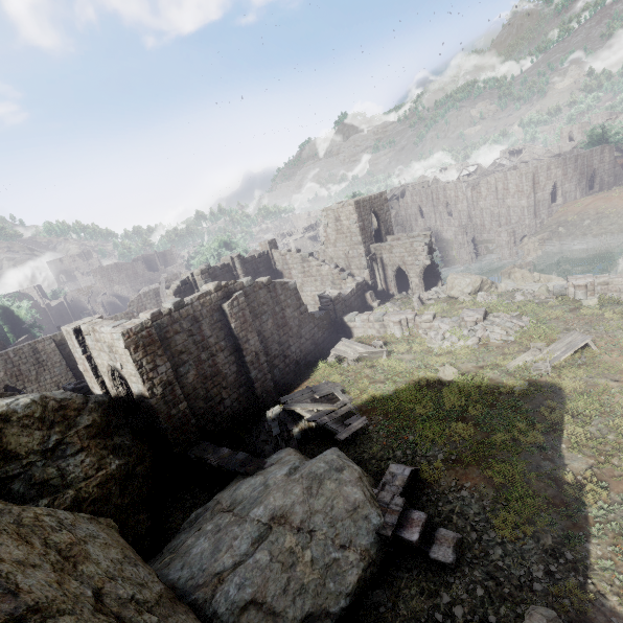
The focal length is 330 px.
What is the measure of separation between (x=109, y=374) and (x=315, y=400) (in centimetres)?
990

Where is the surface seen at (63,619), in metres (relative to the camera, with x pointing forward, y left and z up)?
(5.16, 3.75, -4.65)

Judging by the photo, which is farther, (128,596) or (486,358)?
(486,358)

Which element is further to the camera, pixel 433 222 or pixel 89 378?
pixel 433 222

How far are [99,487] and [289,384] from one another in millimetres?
11818

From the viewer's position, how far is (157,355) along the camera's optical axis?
14036 millimetres

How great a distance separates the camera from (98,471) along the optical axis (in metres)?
10.7

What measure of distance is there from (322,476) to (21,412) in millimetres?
9391

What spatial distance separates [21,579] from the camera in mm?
5487

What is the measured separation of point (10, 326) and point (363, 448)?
5773 cm

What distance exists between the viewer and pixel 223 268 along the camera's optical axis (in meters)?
28.8

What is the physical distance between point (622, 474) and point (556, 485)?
5.68ft

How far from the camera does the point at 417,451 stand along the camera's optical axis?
12447 mm

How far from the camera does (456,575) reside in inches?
322

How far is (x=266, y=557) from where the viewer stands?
8.75 m

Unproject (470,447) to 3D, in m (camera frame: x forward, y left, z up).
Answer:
(11.77, -5.66, -4.84)

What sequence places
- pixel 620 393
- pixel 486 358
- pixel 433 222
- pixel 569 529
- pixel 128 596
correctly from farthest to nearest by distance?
pixel 433 222
pixel 486 358
pixel 620 393
pixel 569 529
pixel 128 596

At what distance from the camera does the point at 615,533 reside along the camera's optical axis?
790cm

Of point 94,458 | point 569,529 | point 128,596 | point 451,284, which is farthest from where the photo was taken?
point 451,284

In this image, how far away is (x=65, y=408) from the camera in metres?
11.5

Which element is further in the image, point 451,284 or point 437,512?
point 451,284

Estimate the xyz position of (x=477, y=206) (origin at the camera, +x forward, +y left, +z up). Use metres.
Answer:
(52.65, -26.41, 16.74)

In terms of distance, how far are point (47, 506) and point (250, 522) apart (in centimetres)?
531
